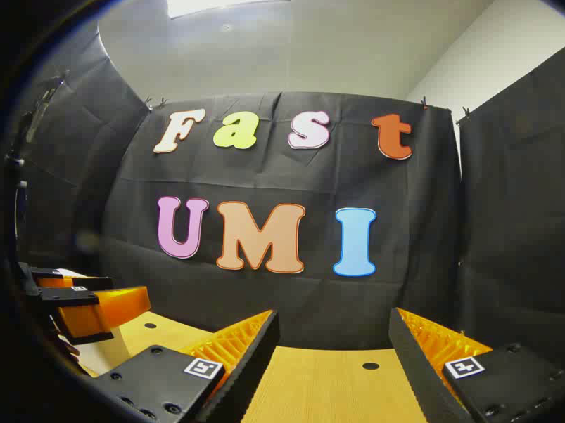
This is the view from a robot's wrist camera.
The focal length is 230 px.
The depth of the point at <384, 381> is 48.1 centimetres.
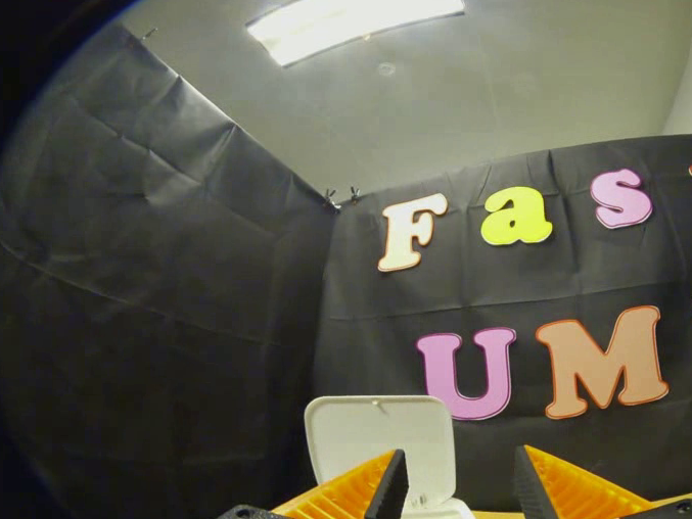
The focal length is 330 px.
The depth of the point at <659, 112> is 108.8 centimetres.
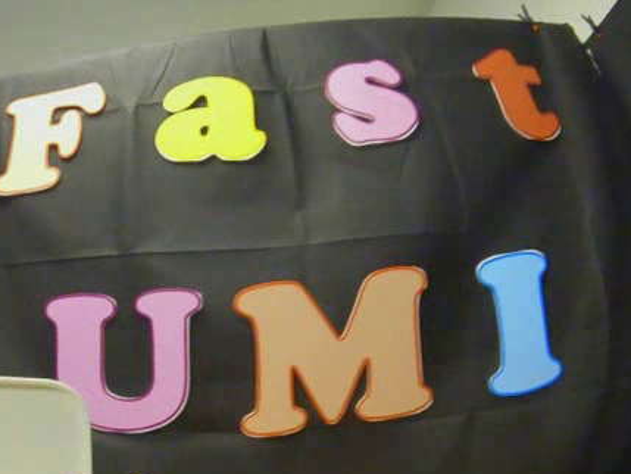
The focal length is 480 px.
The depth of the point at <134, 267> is 82.2 centimetres.
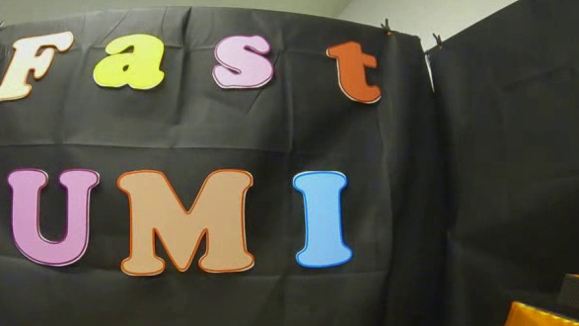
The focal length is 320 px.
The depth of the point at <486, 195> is 75.6 centimetres.
